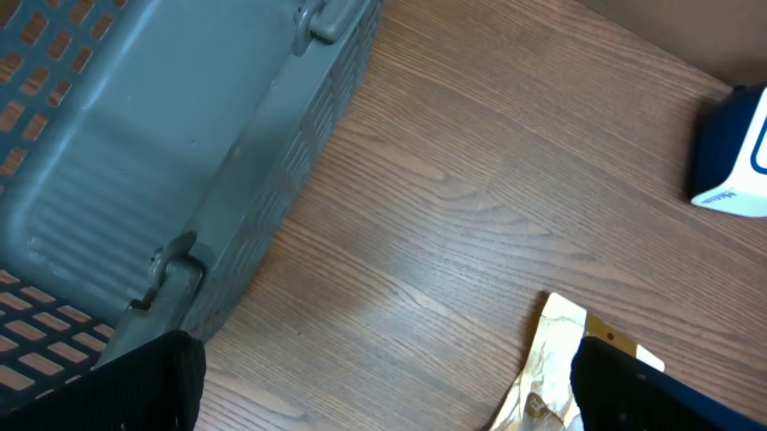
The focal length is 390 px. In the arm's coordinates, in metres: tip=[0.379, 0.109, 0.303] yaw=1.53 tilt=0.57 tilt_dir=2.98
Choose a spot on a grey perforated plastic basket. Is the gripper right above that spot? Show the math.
Grey perforated plastic basket: at (174, 99)
Spot straight below the gripper: (360, 281)
Error right in the image ≈ -0.197 m
Error up in the image ≈ 0.184 m
Image right, in the arm's axes = (cos(yaw), sin(yaw)) = (cos(1.53), sin(1.53)) = (0.041, 0.999)
Image up, in the arm's axes = (-sin(yaw), cos(yaw)) = (-0.999, 0.041)
Move = error right × image right + error up × image up = -0.197 × (0.041, 0.999) + 0.184 × (-0.999, 0.041) = (-0.192, -0.189) m
Goal = tip + move = (0.379, 0.109) + (-0.192, -0.189) = (0.187, -0.080) m
Distance to move = √((-0.192)² + (-0.189)²) = 0.269 m
Lined up (within 0.02 m)? 0.269 ≥ 0.02, so no
